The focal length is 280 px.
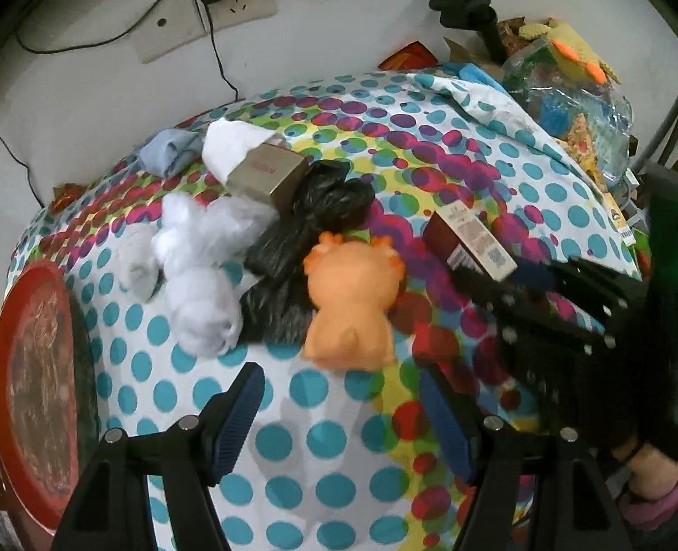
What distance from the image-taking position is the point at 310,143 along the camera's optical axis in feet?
0.84

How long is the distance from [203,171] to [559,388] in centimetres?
32.5

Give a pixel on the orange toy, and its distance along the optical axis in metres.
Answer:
(350, 304), 0.140 metres

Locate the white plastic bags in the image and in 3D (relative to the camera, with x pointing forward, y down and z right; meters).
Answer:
(200, 268), at (0.144, -0.005, -0.078)

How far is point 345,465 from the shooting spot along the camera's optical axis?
14.0cm

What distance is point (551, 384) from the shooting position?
3.22 inches

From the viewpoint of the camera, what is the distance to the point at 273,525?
122 millimetres

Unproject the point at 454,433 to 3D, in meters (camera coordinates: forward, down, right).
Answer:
(0.072, 0.049, 0.036)

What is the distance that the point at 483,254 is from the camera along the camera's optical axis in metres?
0.16

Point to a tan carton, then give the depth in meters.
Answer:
(268,174), 0.180 meters

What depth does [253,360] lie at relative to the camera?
6.75 inches

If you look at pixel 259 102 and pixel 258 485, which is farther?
pixel 259 102

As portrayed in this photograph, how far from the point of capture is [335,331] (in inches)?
5.11

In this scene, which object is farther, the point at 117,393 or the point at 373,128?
the point at 373,128

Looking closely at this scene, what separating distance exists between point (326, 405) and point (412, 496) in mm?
82

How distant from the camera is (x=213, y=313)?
13.3 cm

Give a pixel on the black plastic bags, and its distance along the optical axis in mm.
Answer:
(300, 250), 171 mm

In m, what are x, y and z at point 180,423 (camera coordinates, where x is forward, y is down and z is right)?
(0.068, 0.046, -0.050)

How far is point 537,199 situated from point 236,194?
0.881ft

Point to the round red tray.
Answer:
[41, 386]

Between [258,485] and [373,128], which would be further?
[373,128]
